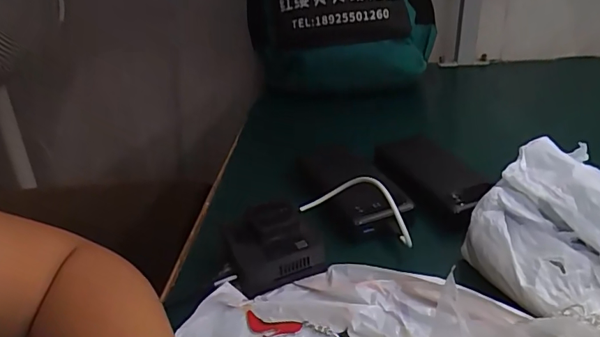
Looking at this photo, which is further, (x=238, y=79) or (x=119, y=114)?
(x=119, y=114)

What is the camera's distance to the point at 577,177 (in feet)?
1.163

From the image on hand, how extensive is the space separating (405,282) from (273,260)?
0.108 m

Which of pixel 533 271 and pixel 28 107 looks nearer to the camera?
pixel 533 271

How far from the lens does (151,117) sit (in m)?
1.094

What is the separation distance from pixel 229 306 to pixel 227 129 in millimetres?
646

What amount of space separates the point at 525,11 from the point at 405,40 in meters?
0.308

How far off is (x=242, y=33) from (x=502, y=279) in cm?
67.1

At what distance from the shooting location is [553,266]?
0.339 meters

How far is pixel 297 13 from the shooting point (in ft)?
2.282

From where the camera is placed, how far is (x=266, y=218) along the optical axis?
407 millimetres

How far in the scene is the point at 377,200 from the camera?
45.2cm

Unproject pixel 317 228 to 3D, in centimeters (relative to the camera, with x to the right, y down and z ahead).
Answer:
(1.7, 5.5, 43.4)

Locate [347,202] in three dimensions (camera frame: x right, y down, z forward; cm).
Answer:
(4.7, 3.4, 45.7)

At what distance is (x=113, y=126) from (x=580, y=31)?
1030 millimetres

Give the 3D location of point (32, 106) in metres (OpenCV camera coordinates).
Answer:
(-0.614, -0.142, 1.073)

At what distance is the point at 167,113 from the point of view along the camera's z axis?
1.080 meters

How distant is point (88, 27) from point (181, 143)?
0.317 metres

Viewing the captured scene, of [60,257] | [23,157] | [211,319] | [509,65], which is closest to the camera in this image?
[60,257]

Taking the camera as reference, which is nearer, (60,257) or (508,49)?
(60,257)

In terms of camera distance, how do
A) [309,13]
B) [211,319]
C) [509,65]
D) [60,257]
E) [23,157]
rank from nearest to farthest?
1. [60,257]
2. [211,319]
3. [309,13]
4. [509,65]
5. [23,157]

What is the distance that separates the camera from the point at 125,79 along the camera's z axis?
105.4cm

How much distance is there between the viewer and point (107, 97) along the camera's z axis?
1.080 meters
